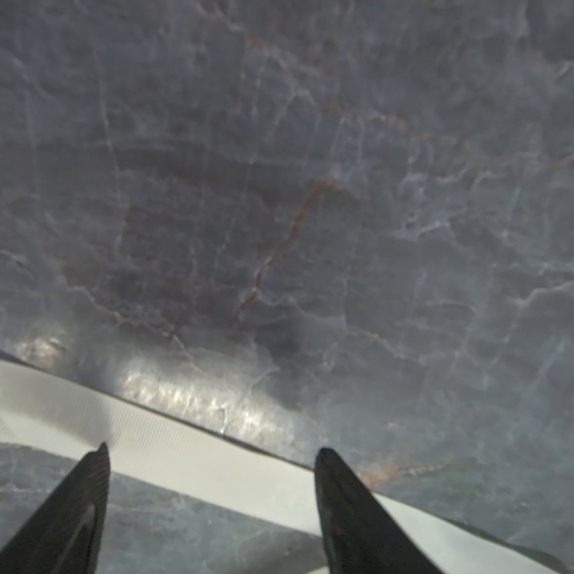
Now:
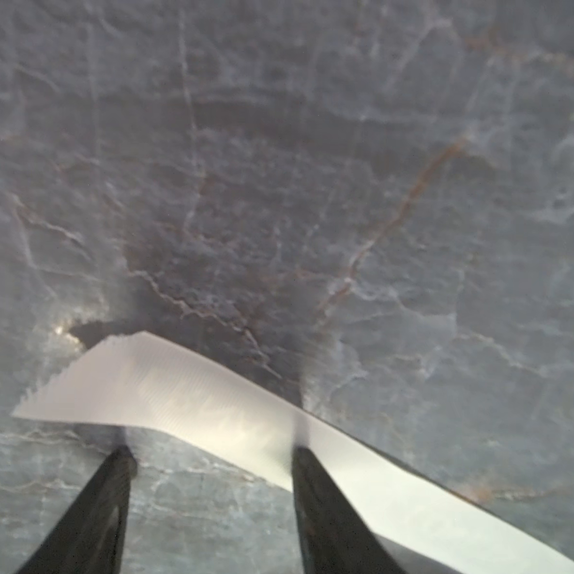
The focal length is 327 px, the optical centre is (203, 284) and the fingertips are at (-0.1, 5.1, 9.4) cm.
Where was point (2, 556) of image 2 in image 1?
out of view
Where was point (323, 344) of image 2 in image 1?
[240, 344]
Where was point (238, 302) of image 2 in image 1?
[164, 311]
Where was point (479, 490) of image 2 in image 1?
[388, 468]
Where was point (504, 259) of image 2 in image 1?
[375, 269]
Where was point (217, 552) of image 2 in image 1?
[164, 545]
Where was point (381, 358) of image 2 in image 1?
[289, 354]
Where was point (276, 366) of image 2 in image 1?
[201, 365]
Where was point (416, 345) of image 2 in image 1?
[317, 342]
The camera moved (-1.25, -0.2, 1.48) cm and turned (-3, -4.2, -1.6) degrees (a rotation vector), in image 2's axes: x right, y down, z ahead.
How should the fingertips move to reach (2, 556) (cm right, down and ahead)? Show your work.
Same point in image 1: out of view, so can't triangulate
Depth by eye ≈ 11.2 cm
Right of the camera ≈ -6.9 cm
Down from the camera ≈ 8.7 cm
From the fingertips = (right, down, depth) - fingertips = (-6.9, 8.7, 11.2) - (-0.1, 5.1, 9.4) = (-6.8, 3.6, 1.8) cm
Is that point where the fingertips would close? no
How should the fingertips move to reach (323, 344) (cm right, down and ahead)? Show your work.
Same point in image 1: (240, 344)
Lens distortion: small
Without the rotation = (240, 344) rotated by (3, 4.2, 1.6) degrees = (263, 328)
Parallax in x = 263 - 323 = -60 px
Pixels from centre = 263 - 203 = 60 px
Depth = (focal length × move right - pixels from centre × move ahead) / parallax = (327 × (-1.25) - 60 × 1.48) / (-60) = (-408.75 - 88.8) / (-60) = -497.55 / (-60) = 8.3 cm
Right of the camera = (x - centre x) × depth / focal length = (323 - 203) × 8.3 / 327 = 3.0 cm
Down from the camera = (y - centre y) × depth / focal length = (344 - 284) × 8.3 / 327 = 1.5 cm
From the fingertips = (right, down, depth) - fingertips = (3.0, 1.5, 8.3) - (-0.1, 5.1, 9.4) = (3.1, -3.6, -1.1) cm
Is that point where the fingertips would close? no
